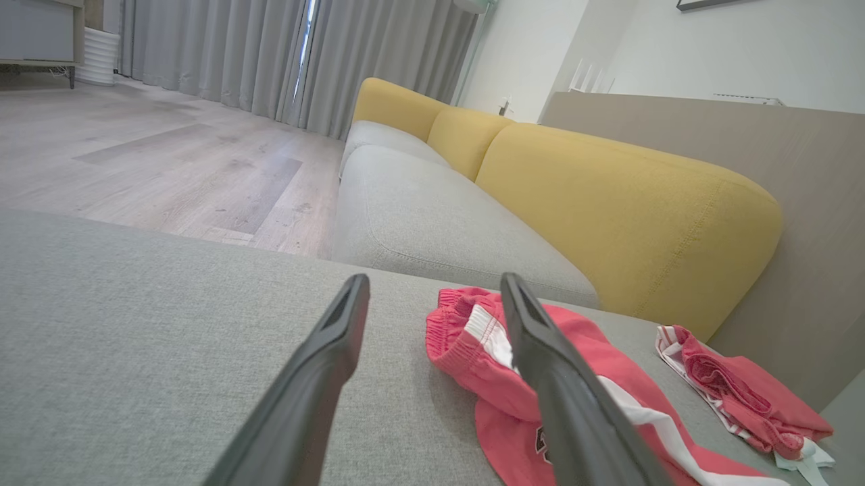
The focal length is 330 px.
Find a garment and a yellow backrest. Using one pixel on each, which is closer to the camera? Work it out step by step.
Garment: at (470, 352), depth ≈ 20.6 cm
Yellow backrest: at (662, 223), depth ≈ 69.5 cm
Depths: 20.6 < 69.5
Answer: garment
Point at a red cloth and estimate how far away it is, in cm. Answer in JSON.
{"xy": [770, 420], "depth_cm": 32.1}
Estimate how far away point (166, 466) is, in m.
0.14
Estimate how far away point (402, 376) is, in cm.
24.0
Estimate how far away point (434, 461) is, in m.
0.19
